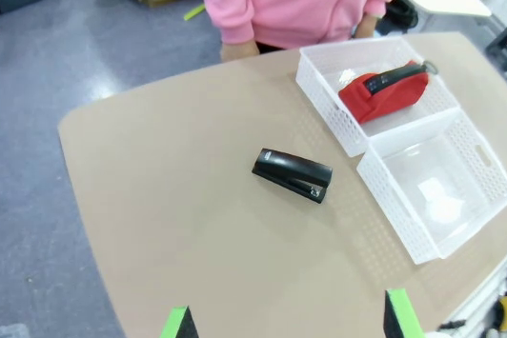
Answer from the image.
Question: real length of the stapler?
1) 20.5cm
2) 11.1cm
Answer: 2

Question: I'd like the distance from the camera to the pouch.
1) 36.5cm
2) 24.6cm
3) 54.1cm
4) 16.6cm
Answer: 3

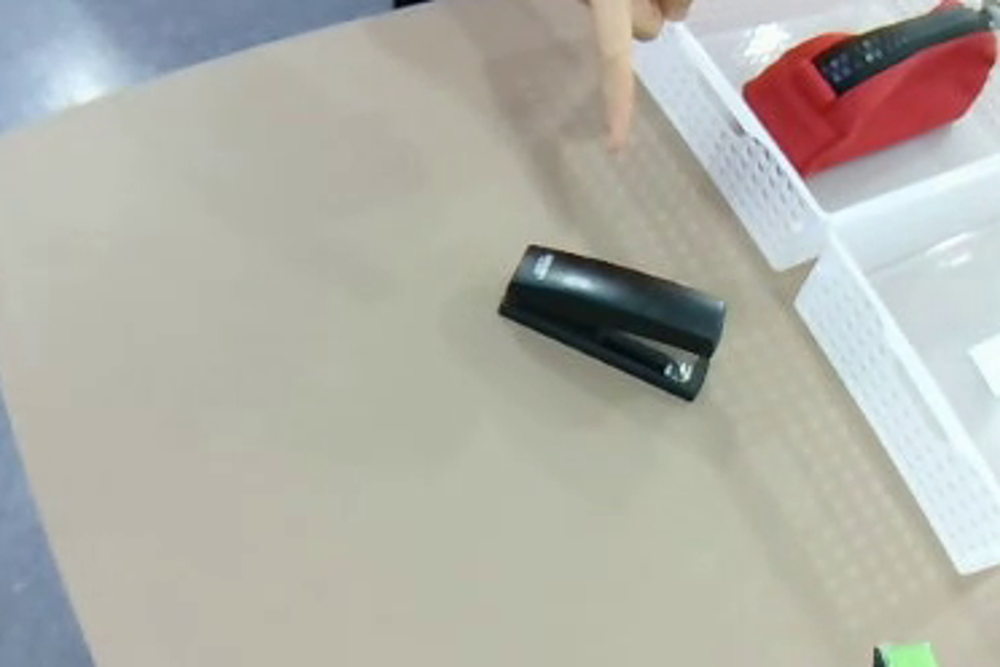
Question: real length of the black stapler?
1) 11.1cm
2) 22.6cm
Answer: 1

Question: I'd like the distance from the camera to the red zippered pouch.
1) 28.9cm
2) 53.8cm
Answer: 2

